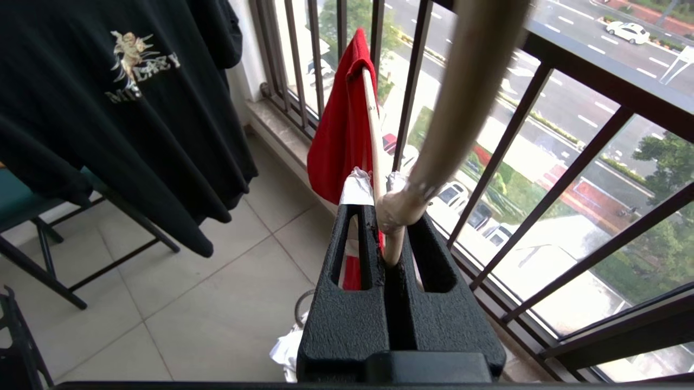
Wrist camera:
* **measured depth of pixel (78, 188):** 0.581 metres
* **measured depth of pixel (78, 199):** 0.597 metres
* **measured depth of pixel (77, 190):** 0.581 metres
